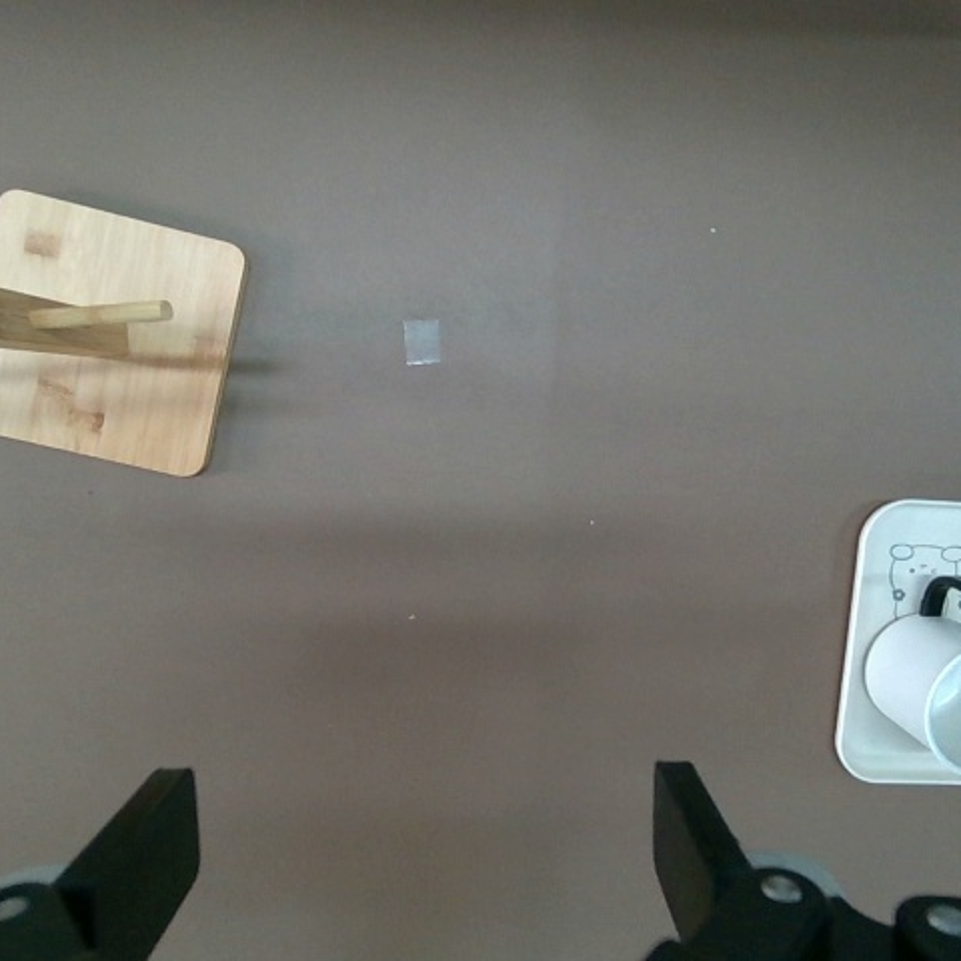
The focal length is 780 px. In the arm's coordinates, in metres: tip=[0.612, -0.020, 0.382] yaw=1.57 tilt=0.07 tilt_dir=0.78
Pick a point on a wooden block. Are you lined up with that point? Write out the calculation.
Wooden block: at (141, 409)
Going straight down, the gripper lands at: (435, 501)
Error right in the image ≈ -0.196 m
Error up in the image ≈ 0.070 m
Image right, in the arm's axes = (cos(yaw), sin(yaw)) = (cos(1.57), sin(1.57)) = (0.001, 1.000)
Image up, in the arm's axes = (-sin(yaw), cos(yaw)) = (-1.000, 0.001)
Move = error right × image right + error up × image up = -0.196 × (0.001, 1.000) + 0.070 × (-1.000, 0.001) = (-0.070, -0.196) m
Goal = tip + move = (0.612, -0.020) + (-0.070, -0.196) = (0.542, -0.216) m
Distance to move = √((-0.070)² + (-0.196)²) = 0.208 m
Lined up (within 0.02 m)? 0.208 ≥ 0.02, so no
